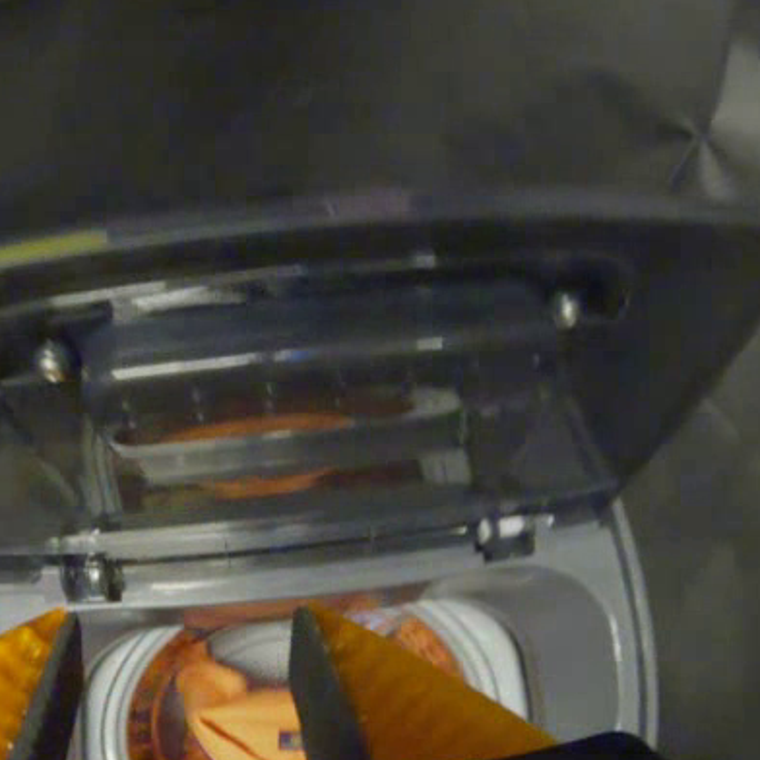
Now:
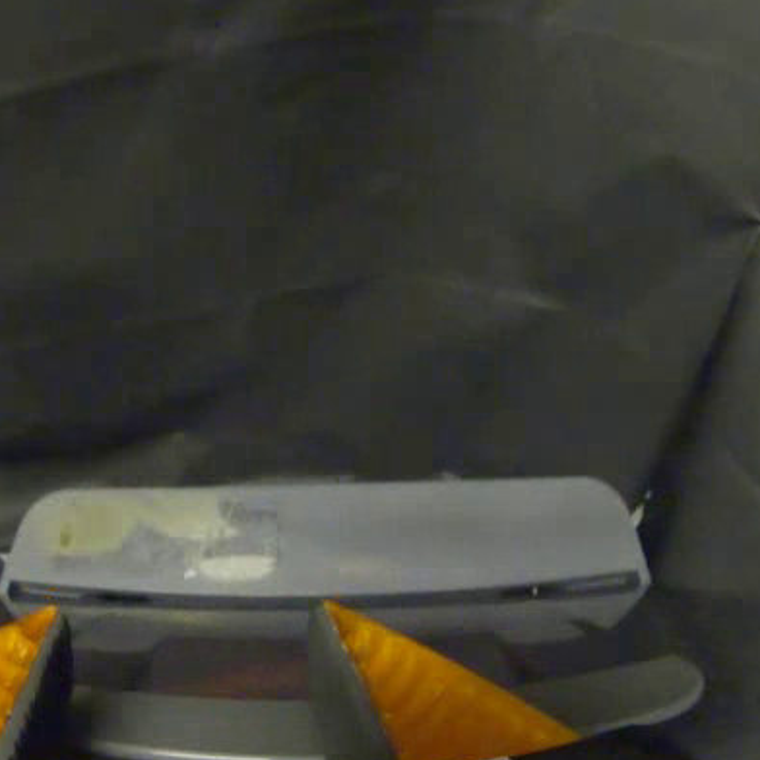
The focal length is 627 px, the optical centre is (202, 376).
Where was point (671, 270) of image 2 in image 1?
[606, 181]
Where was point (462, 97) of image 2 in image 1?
[388, 9]
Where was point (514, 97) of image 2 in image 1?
[443, 9]
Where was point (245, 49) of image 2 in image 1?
out of view
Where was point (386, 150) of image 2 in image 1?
[308, 62]
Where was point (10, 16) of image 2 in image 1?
out of view
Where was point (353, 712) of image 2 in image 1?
on the gripper
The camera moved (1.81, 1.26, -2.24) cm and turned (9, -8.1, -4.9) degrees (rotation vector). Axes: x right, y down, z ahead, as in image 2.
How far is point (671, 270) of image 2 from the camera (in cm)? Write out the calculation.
Match in image 1: (606, 181)
Lens distortion: too large to triangulate
Depth by eye ~ 48.4 cm
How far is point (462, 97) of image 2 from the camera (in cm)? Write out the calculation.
Match in image 1: (388, 9)
Lens distortion: too large to triangulate
Depth by eye ~ 49.1 cm
